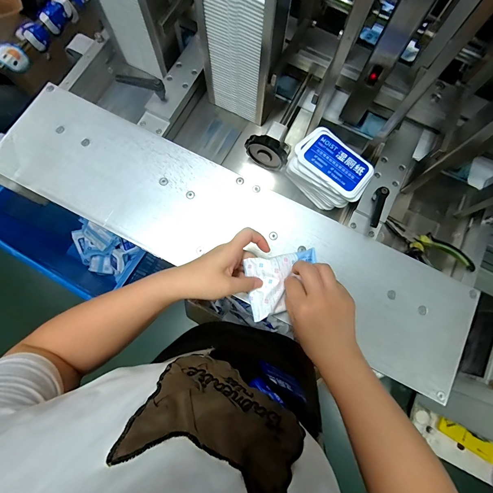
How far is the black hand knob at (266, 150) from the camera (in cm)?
47.8
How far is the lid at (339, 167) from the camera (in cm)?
44.9
